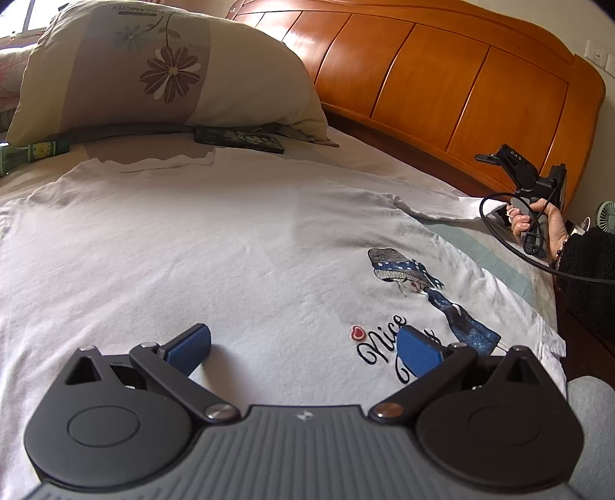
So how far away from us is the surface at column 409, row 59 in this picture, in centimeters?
~67.5 cm

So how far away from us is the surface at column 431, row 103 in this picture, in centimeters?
~66.6 cm

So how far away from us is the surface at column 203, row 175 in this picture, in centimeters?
~31.2 cm

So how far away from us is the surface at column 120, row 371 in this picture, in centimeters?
~8.1 cm

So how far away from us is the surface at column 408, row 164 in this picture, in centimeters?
~75.8 cm

